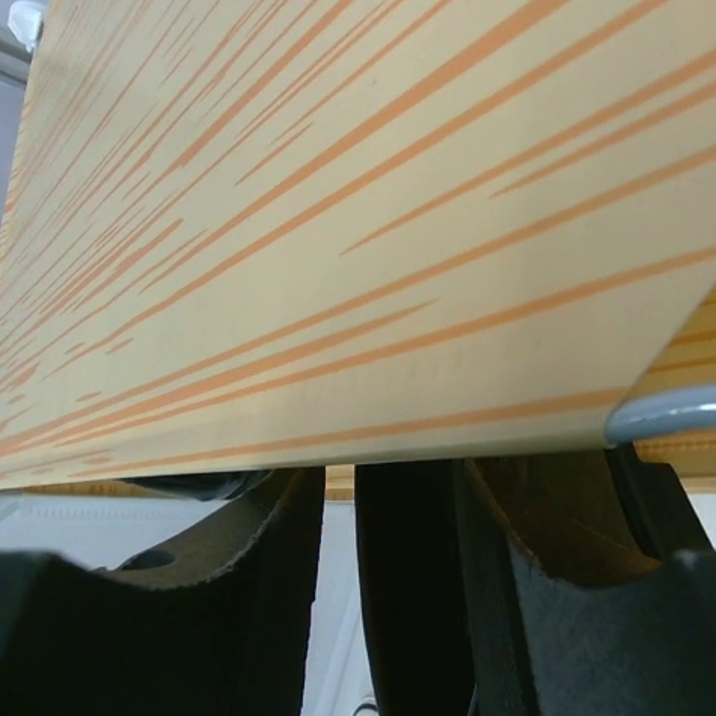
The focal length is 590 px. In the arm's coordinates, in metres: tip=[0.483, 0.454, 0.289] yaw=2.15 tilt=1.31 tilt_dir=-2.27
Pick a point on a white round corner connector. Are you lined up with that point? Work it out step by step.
White round corner connector: pixel (24, 23)
Spot straight below the gripper: (387, 445)
Gap right in the picture ~ -0.261 m
Gap up in the picture ~ 0.299 m
Picture right, in the arm's axes = (cos(yaw), sin(yaw)) = (cos(2.15), sin(2.15)) = (-0.547, 0.837)
Picture up, in the arm's axes = (-sin(yaw), cos(yaw)) = (-0.837, -0.547)
Move = gap right * picture right + gap up * picture up = -0.261 * (-0.547, 0.837) + 0.299 * (-0.837, -0.547) = (-0.107, -0.382) m
Goal = tip + move = (0.483, 0.454) + (-0.107, -0.382) = (0.376, 0.072) m
Length of the move = sqrt((-0.107)**2 + (-0.382)**2) = 0.397 m
Lined up (within 0.02 m)? 0.397 >= 0.02, so no
